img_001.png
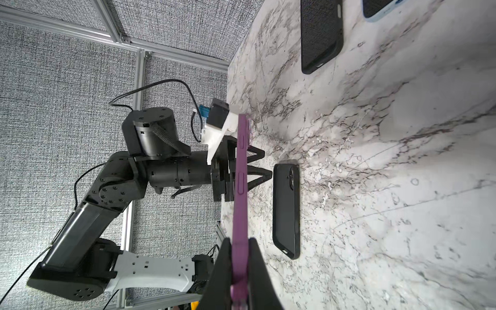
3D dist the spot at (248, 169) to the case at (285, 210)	0.116 metres
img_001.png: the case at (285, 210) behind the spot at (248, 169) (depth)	0.049 metres
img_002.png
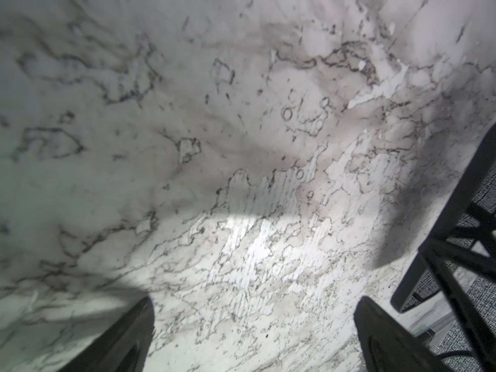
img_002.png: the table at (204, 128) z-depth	0.080 metres
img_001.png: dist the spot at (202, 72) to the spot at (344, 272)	0.881 metres
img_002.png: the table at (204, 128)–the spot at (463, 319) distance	0.182 metres
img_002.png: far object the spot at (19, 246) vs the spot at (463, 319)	The spot at (463, 319)
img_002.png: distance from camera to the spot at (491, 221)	0.162 metres
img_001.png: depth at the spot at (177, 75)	0.826 metres
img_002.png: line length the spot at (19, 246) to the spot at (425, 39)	0.205 metres
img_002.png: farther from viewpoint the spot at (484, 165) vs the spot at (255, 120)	The spot at (484, 165)
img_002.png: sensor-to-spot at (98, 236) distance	0.076 metres
